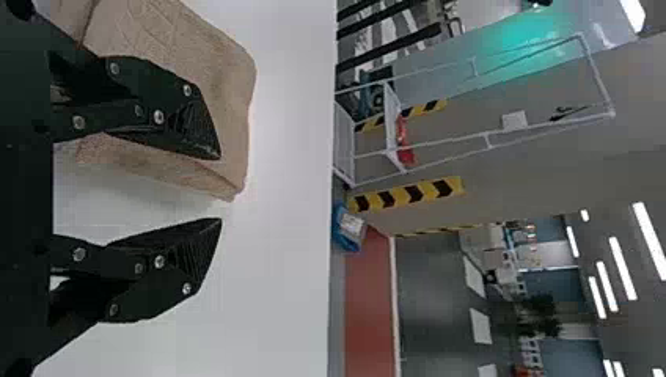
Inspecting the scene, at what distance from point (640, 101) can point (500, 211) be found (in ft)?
3.326

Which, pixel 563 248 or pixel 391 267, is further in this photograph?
pixel 563 248

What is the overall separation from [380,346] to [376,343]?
0.087 meters

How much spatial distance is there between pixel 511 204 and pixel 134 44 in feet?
8.108

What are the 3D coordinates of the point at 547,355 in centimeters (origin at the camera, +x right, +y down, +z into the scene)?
(699.2, 564.1, 1128.3)

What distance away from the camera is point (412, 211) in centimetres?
247.5

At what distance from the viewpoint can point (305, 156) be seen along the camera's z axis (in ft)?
1.842

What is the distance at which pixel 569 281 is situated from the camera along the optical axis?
11.395 metres

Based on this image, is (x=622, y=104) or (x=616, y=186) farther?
(x=616, y=186)

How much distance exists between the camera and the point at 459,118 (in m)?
2.284

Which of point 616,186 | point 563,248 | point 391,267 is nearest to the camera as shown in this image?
point 616,186

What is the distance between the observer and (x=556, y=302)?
1147.9 centimetres

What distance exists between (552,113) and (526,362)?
40.488 ft

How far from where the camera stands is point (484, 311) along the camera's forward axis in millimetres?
7171

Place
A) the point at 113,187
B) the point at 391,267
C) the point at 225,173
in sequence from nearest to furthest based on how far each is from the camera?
the point at 113,187 < the point at 225,173 < the point at 391,267

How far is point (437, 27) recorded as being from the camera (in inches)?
80.20

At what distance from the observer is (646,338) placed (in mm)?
6253

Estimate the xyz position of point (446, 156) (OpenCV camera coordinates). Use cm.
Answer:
(71.3, -20.2, 223.5)

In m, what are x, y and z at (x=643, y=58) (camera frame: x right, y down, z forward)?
(1.669, -0.701, 1.853)

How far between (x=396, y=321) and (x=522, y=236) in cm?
1035.2

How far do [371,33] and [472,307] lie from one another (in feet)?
16.384

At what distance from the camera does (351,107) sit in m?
2.812

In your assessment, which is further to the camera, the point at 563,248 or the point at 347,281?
the point at 563,248
